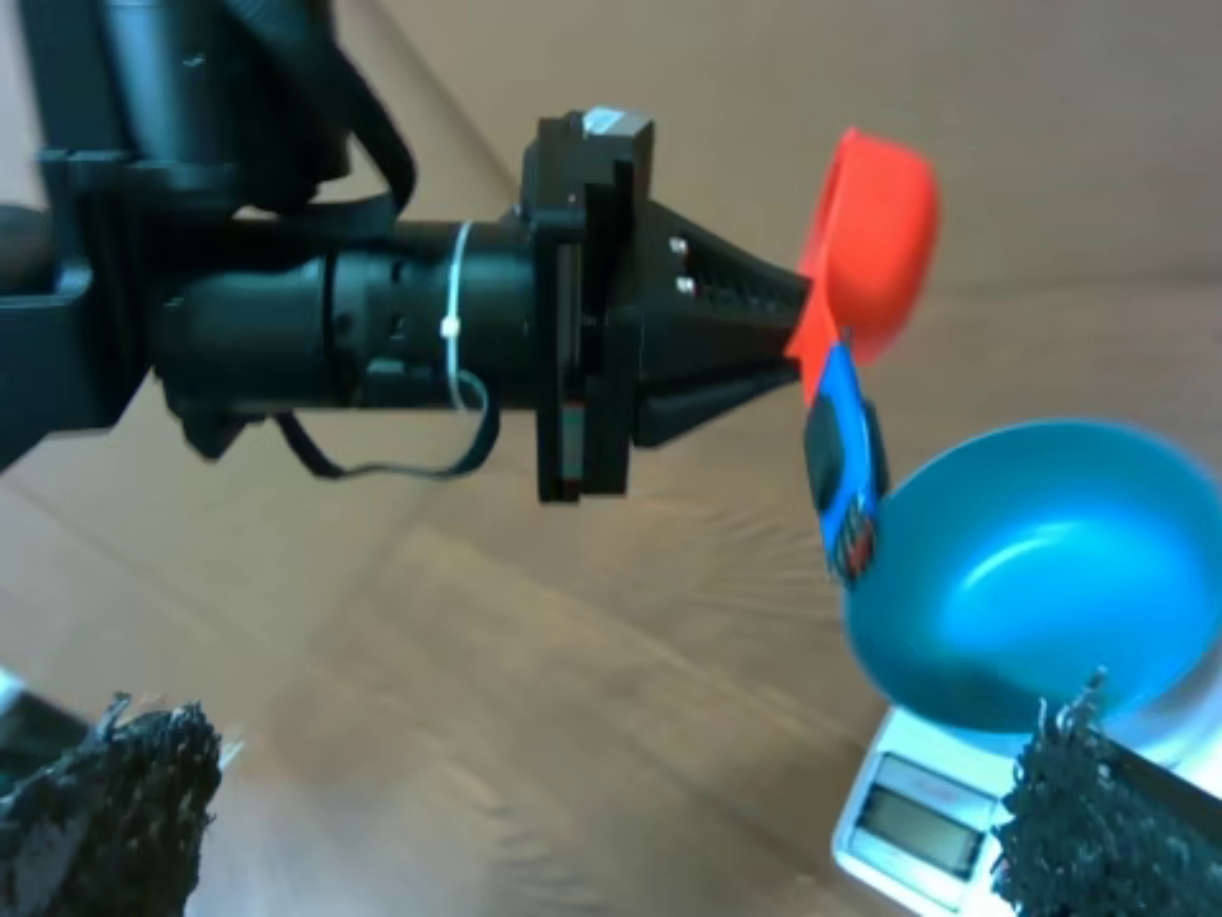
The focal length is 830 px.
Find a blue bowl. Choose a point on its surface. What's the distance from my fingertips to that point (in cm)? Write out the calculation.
Where the fingertips would meet: at (622, 758), depth: about 9.5 cm
Blue bowl: at (1052, 571), depth: about 42.1 cm
Forward = object depth - fingertip depth = 42.1 - 9.5 = 32.6 cm
Right of the fingertips: about 21.9 cm
Down from the fingertips: about 2.5 cm
Total distance = sqrt(forward^2 + right^2 + down^2) = sqrt(32.6^2 + 21.9^2 + 2.5^2) = 39.4 cm
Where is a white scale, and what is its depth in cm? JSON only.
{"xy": [917, 844], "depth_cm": 39.8}
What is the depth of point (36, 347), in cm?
19.4
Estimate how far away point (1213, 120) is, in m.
0.456
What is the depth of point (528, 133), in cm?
86.8
